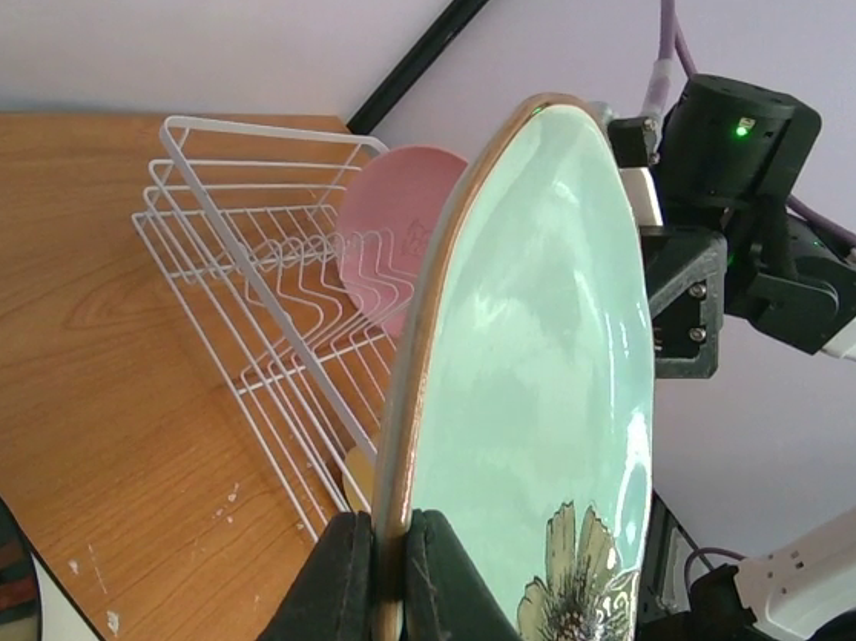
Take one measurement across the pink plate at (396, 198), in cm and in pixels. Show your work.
Actual span ≈ 18.2 cm
Opposite edges: (355, 305), (419, 146)
Apparent span = √((419 − 355)² + (305 − 146)²) = 171 px
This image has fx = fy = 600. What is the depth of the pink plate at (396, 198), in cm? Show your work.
Distance from the camera = focal length × actual span / apparent span = 600 × 18.2 / 171 = 63.9 cm
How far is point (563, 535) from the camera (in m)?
0.191
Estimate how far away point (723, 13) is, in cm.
72.2
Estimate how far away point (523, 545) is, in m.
0.168
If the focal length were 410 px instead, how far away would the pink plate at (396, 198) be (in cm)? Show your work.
Distance from the camera = focal length × actual span / apparent span = 410 × 18.2 / 171 = 43.6 cm
